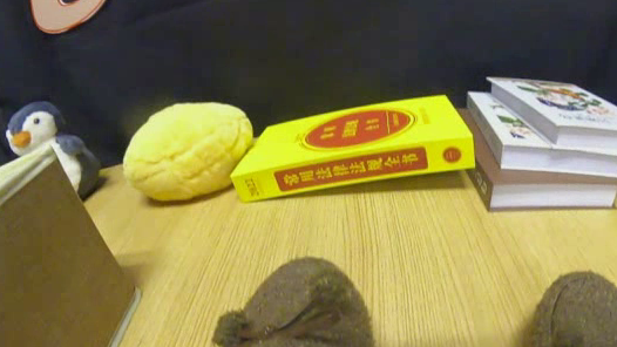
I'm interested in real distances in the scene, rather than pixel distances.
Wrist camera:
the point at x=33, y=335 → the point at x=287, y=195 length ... 325 millimeters
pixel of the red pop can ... red pop can not found
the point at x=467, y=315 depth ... 235 millimeters
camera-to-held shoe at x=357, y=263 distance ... not visible
